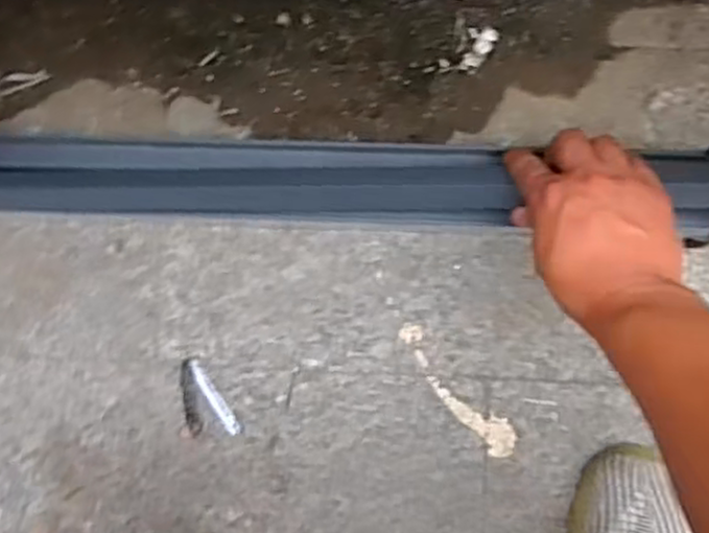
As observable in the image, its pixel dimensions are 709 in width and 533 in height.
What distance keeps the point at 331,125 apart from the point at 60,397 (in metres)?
0.35

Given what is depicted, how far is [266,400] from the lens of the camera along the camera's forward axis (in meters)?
0.72

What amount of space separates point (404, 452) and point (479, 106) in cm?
31.8

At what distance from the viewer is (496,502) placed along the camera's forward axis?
716 mm

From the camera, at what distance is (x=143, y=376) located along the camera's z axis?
729mm

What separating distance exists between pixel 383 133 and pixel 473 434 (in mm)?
281

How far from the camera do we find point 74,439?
73.4 centimetres

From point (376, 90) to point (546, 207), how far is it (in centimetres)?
23.5

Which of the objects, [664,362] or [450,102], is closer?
[664,362]

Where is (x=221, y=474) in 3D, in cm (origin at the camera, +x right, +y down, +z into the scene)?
(-12.1, 18.8, 72.4)

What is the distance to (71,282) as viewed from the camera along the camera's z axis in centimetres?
72.6

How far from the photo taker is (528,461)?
2.344ft

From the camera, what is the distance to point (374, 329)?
716 millimetres

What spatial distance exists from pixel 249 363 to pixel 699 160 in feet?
1.39

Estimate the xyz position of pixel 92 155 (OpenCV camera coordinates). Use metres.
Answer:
(-0.240, -0.102, 0.715)

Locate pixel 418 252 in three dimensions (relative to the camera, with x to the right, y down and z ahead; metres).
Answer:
(0.057, -0.014, 0.712)

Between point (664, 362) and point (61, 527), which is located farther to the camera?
point (61, 527)

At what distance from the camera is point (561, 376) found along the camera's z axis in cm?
71.1

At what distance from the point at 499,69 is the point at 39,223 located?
0.44 m

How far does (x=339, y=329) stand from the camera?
2.355ft
